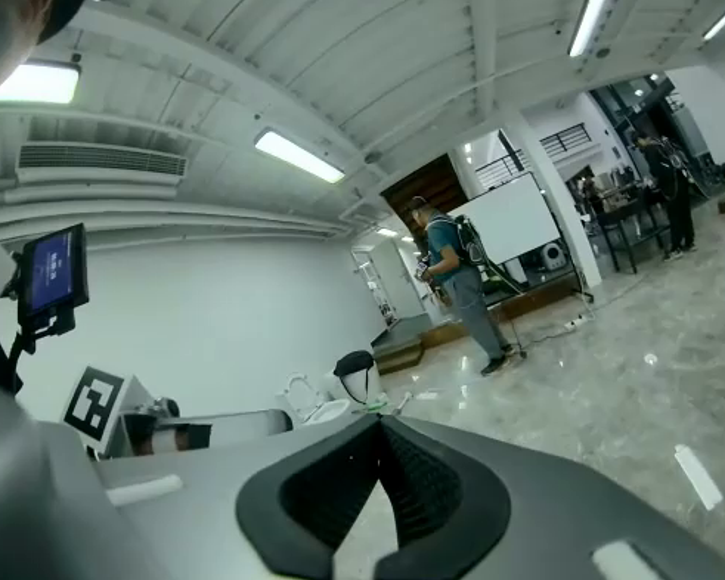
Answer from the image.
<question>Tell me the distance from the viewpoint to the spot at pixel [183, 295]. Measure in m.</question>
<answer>1.788 m or so.</answer>
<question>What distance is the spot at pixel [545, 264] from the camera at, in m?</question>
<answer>Looks like 2.863 m.</answer>
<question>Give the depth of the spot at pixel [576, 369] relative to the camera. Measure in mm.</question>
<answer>Roughly 1118 mm.</answer>
